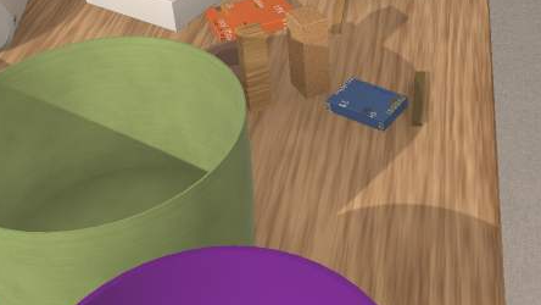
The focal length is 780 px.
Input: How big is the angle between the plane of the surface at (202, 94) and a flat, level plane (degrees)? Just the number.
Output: 89
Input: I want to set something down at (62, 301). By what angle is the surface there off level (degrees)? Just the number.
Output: 88
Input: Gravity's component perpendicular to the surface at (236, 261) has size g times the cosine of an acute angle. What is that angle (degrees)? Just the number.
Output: 88
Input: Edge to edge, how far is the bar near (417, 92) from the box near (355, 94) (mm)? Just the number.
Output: 4
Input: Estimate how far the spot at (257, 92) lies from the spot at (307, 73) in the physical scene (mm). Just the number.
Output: 45
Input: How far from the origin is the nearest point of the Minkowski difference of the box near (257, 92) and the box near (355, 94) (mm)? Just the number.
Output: 47
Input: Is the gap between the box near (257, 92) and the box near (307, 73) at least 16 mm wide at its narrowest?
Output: yep
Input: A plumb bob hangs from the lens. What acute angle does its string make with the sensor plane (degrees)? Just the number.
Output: 40
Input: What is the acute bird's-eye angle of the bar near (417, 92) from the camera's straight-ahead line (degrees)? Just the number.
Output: 15
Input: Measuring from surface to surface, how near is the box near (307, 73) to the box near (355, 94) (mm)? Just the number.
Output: 13
